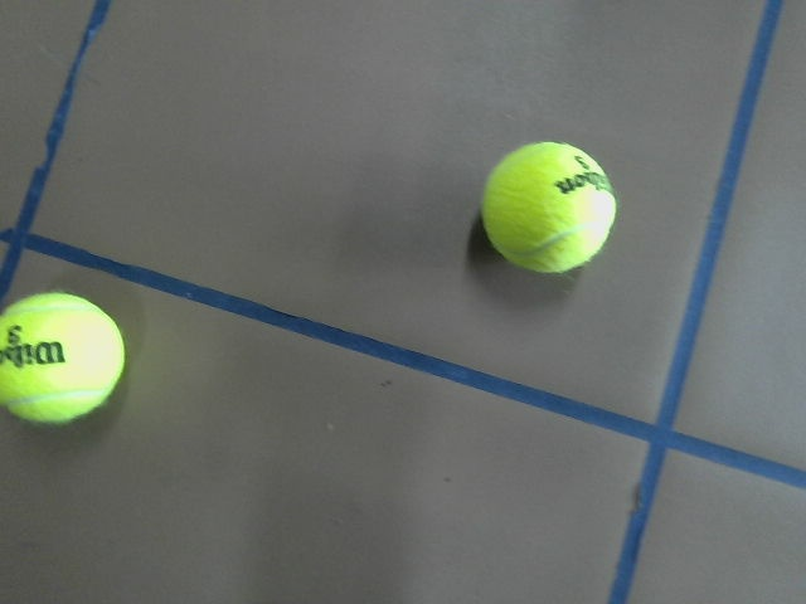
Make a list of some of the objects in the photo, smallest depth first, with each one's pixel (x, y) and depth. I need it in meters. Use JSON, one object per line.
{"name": "yellow tennis ball", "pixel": [549, 206], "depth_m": 0.284}
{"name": "yellow tennis ball", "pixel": [62, 356], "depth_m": 0.296}

